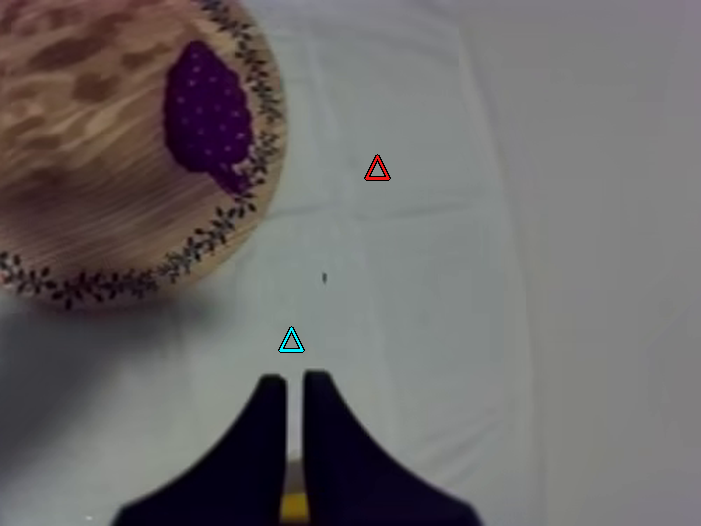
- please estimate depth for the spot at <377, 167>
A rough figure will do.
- Roughly 49 centimetres.
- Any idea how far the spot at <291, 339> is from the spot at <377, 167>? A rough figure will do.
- Roughly 17 centimetres.
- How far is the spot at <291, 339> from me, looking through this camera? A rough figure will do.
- Roughly 43 centimetres.
